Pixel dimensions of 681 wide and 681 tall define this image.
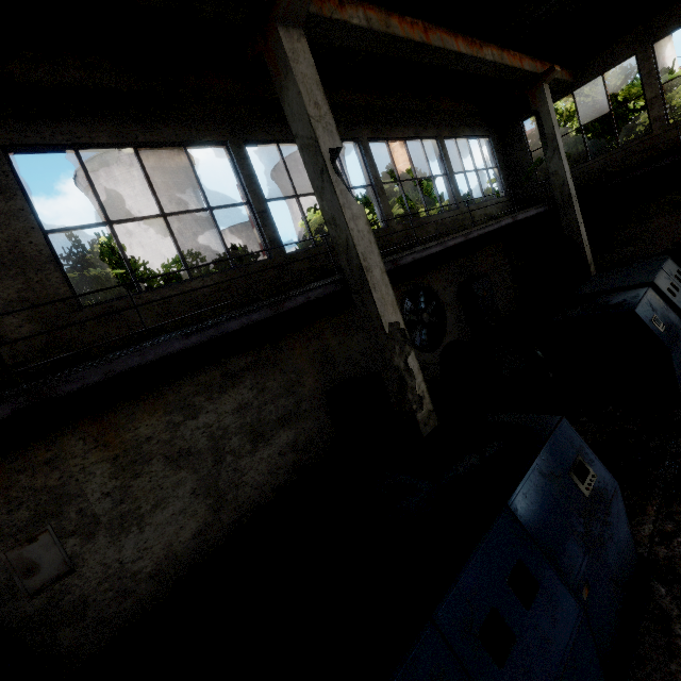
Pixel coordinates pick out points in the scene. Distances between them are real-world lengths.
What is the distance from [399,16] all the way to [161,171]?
3109 inches

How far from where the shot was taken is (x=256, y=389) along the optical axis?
712 cm

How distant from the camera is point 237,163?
7.39m

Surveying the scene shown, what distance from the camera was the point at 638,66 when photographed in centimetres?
1136

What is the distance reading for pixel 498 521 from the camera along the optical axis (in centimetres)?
256

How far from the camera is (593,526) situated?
304 centimetres

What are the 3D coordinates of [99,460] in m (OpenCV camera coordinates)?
(-3.84, 1.91, 5.43)

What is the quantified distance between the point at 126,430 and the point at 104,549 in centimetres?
182

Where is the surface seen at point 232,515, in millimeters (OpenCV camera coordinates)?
(-2083, 3376, 6566)

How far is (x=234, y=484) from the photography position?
6648 mm

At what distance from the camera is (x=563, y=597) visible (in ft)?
8.09

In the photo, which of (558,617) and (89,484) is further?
(89,484)

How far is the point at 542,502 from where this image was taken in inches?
115

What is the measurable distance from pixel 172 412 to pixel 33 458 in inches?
75.4

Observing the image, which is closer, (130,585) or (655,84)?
(130,585)

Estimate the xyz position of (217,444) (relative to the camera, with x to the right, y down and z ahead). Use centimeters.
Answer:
(-236, 199, 654)

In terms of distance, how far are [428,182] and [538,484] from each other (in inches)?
1033

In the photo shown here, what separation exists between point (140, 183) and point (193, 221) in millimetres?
11300

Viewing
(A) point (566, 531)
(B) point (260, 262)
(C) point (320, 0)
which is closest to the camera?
(A) point (566, 531)

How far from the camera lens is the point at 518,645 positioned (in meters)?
2.17

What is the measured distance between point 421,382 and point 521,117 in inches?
566

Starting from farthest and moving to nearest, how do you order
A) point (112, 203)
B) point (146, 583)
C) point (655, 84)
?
point (112, 203) → point (655, 84) → point (146, 583)

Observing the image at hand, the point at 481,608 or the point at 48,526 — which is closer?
the point at 481,608
